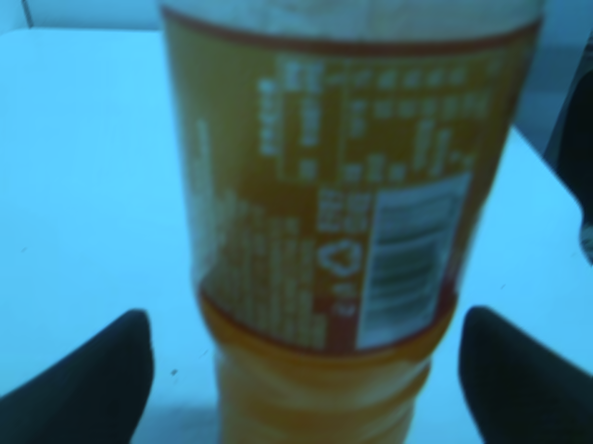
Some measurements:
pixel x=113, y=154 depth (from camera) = 14.0in
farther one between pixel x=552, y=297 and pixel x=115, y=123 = pixel x=115, y=123
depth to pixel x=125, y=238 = 11.3in
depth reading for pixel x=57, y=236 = 11.1in
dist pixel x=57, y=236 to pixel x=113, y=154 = 3.7in
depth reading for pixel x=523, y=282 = 10.6in
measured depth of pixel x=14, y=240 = 10.9in
